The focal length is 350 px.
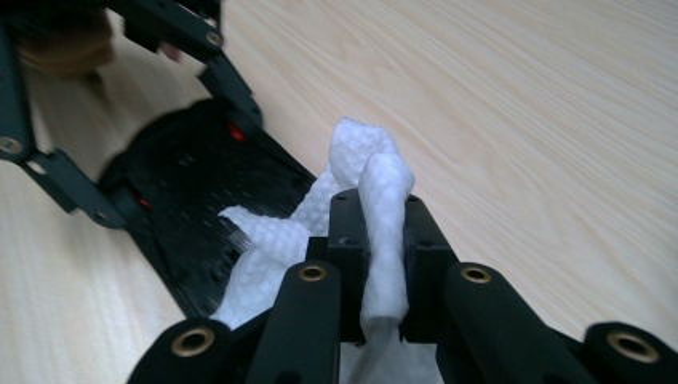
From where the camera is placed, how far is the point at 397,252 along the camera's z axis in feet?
0.258

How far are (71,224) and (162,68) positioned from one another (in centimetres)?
12.1

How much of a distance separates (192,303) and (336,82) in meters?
0.166

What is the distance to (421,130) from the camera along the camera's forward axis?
0.212 m

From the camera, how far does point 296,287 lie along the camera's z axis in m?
0.064

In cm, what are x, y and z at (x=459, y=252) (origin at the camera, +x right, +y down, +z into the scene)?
(5.7, 2.9, 16.4)

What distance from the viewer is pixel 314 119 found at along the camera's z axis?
0.691ft

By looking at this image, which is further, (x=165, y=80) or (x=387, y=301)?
(x=165, y=80)

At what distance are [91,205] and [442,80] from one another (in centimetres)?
21.7

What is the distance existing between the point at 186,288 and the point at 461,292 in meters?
0.100

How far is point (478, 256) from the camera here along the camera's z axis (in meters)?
0.164

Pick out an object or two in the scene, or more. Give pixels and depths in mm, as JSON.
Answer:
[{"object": "folded white wipe", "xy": [381, 216], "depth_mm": 82}]

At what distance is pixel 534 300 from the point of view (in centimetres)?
15.3

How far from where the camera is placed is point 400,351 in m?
0.076

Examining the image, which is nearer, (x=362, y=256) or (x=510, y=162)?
(x=362, y=256)

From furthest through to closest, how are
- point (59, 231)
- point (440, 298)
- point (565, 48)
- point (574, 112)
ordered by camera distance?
point (565, 48) > point (574, 112) > point (59, 231) > point (440, 298)

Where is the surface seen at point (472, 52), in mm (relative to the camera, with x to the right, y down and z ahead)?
(103, -108, 268)

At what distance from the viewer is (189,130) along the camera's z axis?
0.154m
